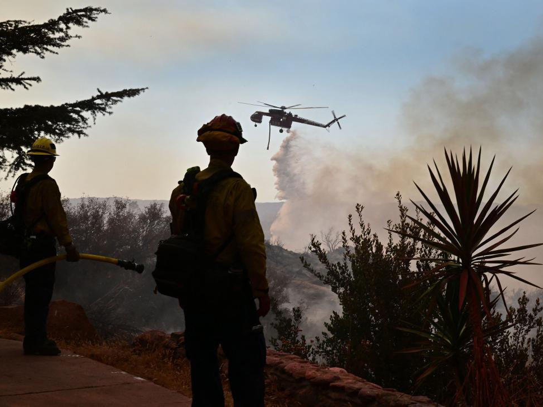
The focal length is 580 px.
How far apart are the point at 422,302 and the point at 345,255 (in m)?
4.17

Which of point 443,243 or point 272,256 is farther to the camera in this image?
point 272,256

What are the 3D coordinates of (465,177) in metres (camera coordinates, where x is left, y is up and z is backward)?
(-1.86, 0.24, -5.61)

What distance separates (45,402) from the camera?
450cm

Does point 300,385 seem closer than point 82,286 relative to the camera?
Yes

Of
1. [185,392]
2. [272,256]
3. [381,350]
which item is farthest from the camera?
[272,256]

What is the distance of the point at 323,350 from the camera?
9.94 meters

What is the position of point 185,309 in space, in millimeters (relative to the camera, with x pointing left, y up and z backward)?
(547, -672, -3719)

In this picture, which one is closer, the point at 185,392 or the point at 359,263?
the point at 185,392

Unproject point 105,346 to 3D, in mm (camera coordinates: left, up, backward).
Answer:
(2184, -1876, -7686)

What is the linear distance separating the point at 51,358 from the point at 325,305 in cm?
5532

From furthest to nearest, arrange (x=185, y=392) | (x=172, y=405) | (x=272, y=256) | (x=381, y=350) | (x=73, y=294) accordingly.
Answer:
(x=272, y=256)
(x=73, y=294)
(x=381, y=350)
(x=185, y=392)
(x=172, y=405)

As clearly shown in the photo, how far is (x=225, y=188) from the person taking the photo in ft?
12.0

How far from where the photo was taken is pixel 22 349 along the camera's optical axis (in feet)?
20.7

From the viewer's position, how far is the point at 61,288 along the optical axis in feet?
91.1

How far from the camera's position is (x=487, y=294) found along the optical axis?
19.7 ft

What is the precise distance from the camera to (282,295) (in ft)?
129

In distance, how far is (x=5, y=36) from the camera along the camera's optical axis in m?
8.46

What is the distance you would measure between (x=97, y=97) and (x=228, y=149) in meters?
5.91

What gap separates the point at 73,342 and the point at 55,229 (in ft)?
9.54

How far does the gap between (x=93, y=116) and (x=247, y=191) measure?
614cm

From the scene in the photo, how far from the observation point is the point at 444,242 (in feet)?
18.5

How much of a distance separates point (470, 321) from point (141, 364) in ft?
12.0
